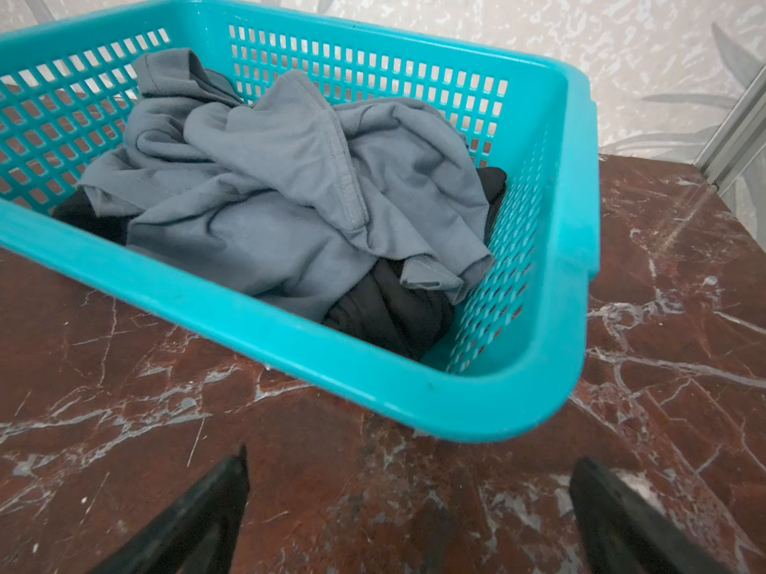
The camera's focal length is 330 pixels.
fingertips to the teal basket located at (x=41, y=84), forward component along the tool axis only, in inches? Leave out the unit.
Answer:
7.5
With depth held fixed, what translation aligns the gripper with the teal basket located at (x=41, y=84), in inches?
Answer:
9.4 left, 3.9 up
